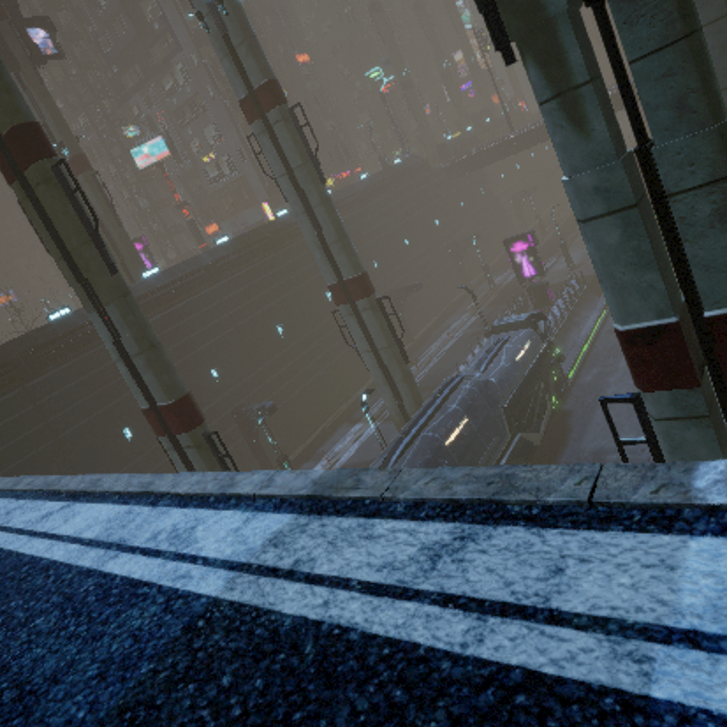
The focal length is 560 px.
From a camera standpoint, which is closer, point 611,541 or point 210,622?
point 611,541

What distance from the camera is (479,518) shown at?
2922 millimetres

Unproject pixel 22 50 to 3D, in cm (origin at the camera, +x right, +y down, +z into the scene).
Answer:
(-1927, -1776, 3057)

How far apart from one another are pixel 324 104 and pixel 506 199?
24.3m

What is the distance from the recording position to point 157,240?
199ft

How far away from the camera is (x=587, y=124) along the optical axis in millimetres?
7279

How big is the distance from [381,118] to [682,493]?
7294cm

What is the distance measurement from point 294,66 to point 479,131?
23.4 meters

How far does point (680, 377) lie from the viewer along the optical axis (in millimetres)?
8307

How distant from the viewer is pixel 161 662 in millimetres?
3016

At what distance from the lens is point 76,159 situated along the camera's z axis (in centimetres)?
3236

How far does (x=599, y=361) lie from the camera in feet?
107

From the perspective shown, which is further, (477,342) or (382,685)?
(477,342)

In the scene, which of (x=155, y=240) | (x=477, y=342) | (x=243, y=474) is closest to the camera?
(x=243, y=474)

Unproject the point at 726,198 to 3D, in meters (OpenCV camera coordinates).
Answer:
(4.57, -2.10, 6.82)

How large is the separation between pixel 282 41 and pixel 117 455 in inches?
1842

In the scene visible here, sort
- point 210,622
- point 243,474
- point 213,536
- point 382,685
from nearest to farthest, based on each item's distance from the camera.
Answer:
point 382,685, point 210,622, point 213,536, point 243,474

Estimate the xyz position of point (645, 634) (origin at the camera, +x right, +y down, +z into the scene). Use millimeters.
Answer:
(937, 888, 1951)

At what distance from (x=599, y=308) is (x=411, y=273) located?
1769 cm

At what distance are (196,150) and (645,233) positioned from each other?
54.2m

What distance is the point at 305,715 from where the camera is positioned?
2.31 metres

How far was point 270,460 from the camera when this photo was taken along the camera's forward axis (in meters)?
36.6

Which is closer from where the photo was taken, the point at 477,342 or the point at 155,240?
the point at 477,342
